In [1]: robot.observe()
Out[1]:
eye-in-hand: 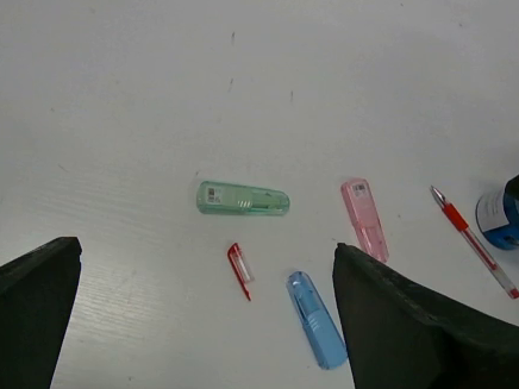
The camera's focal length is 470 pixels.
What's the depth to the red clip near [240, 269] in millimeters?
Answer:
approximately 405 millimeters
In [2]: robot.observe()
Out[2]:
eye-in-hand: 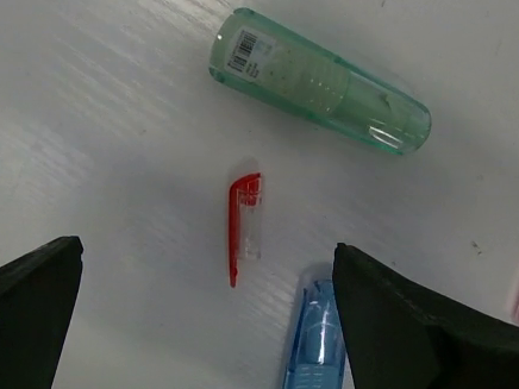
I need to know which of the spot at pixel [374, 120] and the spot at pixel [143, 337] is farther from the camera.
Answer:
the spot at pixel [143, 337]
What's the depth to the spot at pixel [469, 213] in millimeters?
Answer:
approximately 195 millimeters
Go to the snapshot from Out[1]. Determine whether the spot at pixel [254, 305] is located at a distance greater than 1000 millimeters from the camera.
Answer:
no
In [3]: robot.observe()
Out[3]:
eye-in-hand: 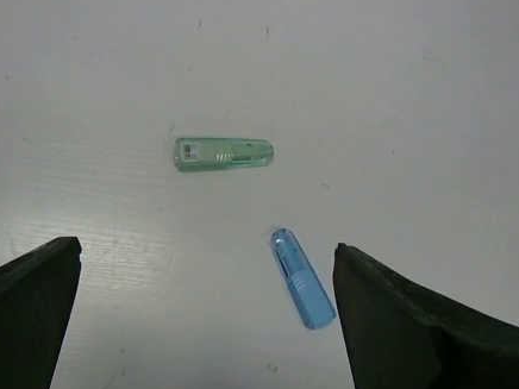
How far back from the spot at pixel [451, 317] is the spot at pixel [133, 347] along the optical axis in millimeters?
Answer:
approximately 259 millimeters
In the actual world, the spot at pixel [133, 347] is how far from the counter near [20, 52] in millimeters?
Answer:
approximately 256 millimeters
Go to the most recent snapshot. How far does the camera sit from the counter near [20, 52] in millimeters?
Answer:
approximately 373 millimeters
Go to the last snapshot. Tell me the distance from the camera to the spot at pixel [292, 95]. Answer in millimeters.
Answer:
approximately 428 millimeters
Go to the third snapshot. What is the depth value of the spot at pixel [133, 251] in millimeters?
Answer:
approximately 362 millimeters
